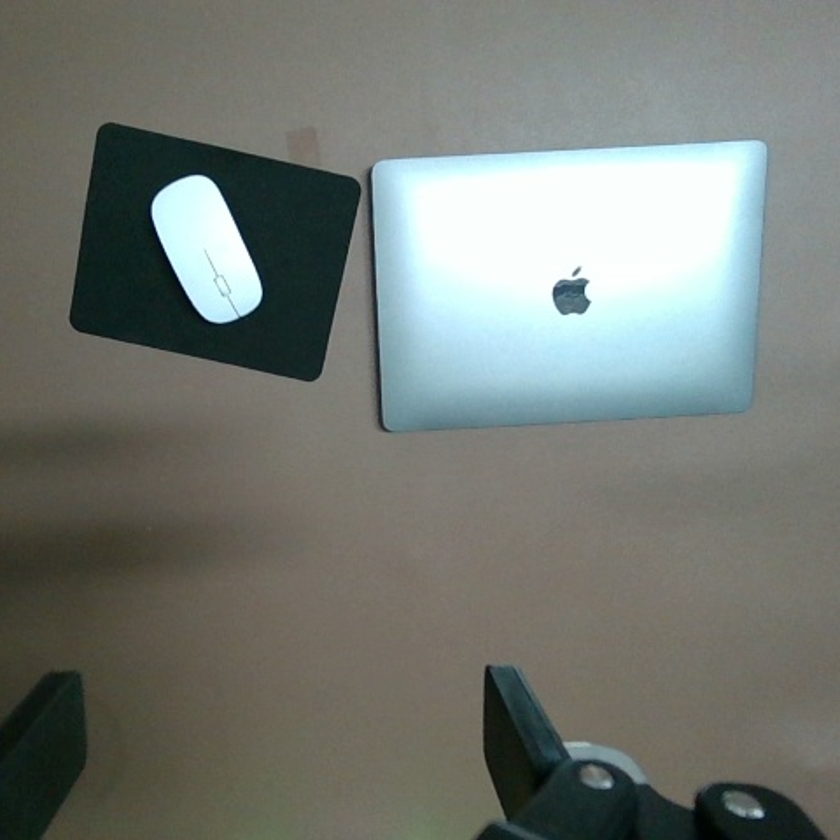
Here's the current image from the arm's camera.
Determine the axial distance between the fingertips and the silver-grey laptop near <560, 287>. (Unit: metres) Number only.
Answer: 0.381
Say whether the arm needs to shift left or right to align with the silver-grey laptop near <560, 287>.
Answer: right
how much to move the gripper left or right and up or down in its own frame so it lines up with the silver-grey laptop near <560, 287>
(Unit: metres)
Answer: 0.190 to the right / 0.139 up
